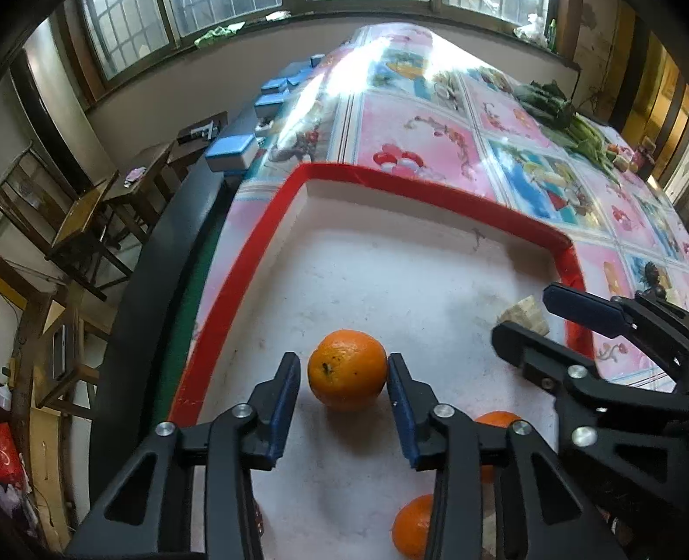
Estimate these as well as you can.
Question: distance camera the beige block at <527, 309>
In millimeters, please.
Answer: Depth: 118mm.

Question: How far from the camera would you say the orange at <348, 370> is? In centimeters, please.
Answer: 9.9cm from the camera.

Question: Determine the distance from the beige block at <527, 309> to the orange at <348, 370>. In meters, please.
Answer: Close to 0.099m.

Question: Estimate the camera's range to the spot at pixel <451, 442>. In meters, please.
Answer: It's roughly 0.060m from the lens.

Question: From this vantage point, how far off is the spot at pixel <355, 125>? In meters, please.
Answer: About 0.215m from the camera.

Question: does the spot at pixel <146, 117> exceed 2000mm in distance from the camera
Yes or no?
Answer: No.

